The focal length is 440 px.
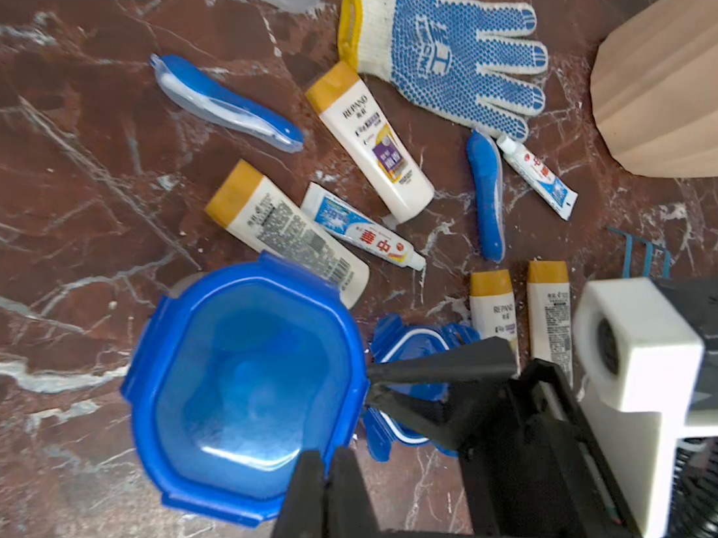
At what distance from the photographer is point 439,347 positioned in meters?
0.37

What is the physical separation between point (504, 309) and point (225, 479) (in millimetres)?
275

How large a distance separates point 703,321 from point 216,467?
16.1 centimetres

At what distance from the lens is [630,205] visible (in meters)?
0.49

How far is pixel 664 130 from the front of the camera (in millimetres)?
407

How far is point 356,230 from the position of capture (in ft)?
1.07

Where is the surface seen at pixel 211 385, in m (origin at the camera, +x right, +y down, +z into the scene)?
(-0.054, 0.039, 0.159)

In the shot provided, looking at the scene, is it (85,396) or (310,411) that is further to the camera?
(85,396)

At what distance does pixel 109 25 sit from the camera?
0.26m

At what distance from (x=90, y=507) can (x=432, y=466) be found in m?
0.24

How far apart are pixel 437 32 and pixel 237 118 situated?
0.19 meters

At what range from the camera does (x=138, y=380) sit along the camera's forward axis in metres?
0.14

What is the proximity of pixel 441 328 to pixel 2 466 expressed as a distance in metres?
0.30

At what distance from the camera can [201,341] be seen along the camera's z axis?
15.6cm

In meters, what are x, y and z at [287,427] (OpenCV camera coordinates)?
(-0.028, 0.055, 0.170)

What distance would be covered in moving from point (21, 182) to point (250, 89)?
0.15m

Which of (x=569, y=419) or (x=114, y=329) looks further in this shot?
(x=114, y=329)

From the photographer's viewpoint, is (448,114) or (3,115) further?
(448,114)

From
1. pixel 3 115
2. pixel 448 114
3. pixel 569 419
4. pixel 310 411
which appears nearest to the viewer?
pixel 310 411

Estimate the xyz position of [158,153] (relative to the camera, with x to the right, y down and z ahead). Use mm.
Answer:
(-131, -71, 272)

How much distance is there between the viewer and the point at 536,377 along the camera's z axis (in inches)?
9.06

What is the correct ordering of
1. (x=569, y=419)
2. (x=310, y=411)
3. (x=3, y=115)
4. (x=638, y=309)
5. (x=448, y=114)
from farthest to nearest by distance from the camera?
(x=448, y=114)
(x=3, y=115)
(x=569, y=419)
(x=310, y=411)
(x=638, y=309)

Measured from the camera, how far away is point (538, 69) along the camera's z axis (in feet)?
1.38
